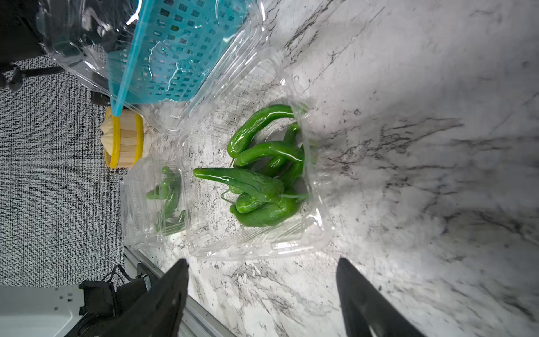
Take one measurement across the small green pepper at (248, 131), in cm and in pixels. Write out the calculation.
Physical span ≈ 7.6 cm
Opposite edges: (227, 147), (287, 105)
Apparent span = √((287 - 227)² + (147 - 105)²) = 73 px
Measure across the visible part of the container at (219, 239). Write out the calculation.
Physical span ≈ 20.4 cm
Opposite edges: (237, 77), (263, 257)
Apparent span = √((263 - 237)² + (257 - 77)²) = 182 px
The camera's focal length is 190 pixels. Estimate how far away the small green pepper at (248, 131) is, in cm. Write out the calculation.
Distance from the camera = focal length × physical span / apparent span = 190 × 7.6 / 73 = 19.8 cm
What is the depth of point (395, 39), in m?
0.127
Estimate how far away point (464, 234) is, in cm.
10.4
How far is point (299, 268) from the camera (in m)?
0.177
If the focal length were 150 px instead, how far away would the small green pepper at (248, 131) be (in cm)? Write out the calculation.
Distance from the camera = focal length × physical span / apparent span = 150 × 7.6 / 73 = 15.6 cm
